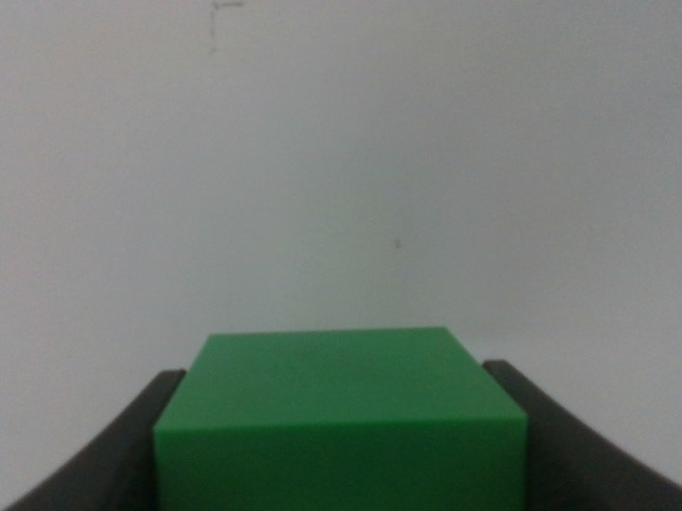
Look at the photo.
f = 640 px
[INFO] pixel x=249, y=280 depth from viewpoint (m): 0.173
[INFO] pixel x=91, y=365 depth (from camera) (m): 0.174
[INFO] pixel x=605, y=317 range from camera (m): 0.178
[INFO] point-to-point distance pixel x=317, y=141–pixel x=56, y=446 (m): 0.110
